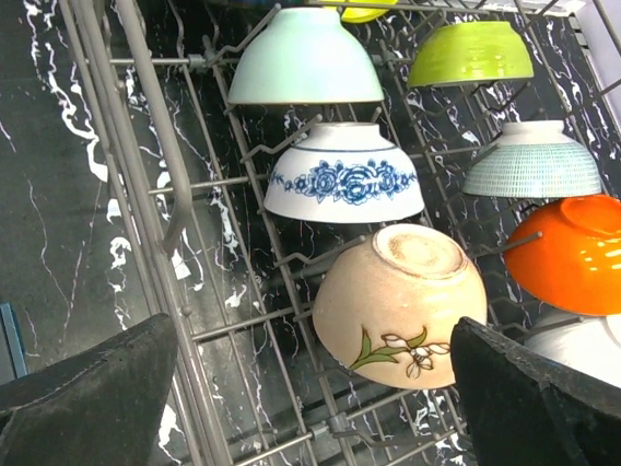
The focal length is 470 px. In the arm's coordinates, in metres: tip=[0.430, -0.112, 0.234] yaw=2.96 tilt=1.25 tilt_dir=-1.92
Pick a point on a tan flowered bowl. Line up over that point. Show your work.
Tan flowered bowl: at (400, 289)
Where the gripper would land: (176, 381)
Offset right in the picture ≈ 0.094 m
Offset up in the picture ≈ 0.045 m
Picture right, in the arm's axes = (cos(yaw), sin(yaw)) = (cos(2.96), sin(2.96)) = (-0.984, 0.181)
Picture up, in the arm's axes = (-sin(yaw), cos(yaw)) = (-0.181, -0.984)
Move = offset right · picture right + offset up · picture up = 0.094 · (-0.984, 0.181) + 0.045 · (-0.181, -0.984) = (-0.101, -0.027) m
Goal = tip + move = (0.430, -0.112) + (-0.101, -0.027) = (0.329, -0.139) m
Length of the move = √((-0.101)² + (-0.027)²) = 0.105 m
Already lined up (within 0.02 m)? 0.105 ≥ 0.02, so no
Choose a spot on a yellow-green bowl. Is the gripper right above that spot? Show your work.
Yellow-green bowl: at (473, 51)
Where the gripper would land: (176, 381)
Offset right in the picture ≈ 0.195 m
Offset up in the picture ≈ 0.270 m
Picture right, in the arm's axes = (cos(yaw), sin(yaw)) = (cos(2.96), sin(2.96)) = (-0.984, 0.181)
Picture up, in the arm's axes = (-sin(yaw), cos(yaw)) = (-0.181, -0.984)
Move = offset right · picture right + offset up · picture up = 0.195 · (-0.984, 0.181) + 0.270 · (-0.181, -0.984) = (-0.241, -0.230) m
Goal = tip + move = (0.430, -0.112) + (-0.241, -0.230) = (0.189, -0.342) m
Length of the move = √((-0.241)² + (-0.230)²) = 0.333 m
Lined up (within 0.02 m)? 0.333 ≥ 0.02, so no
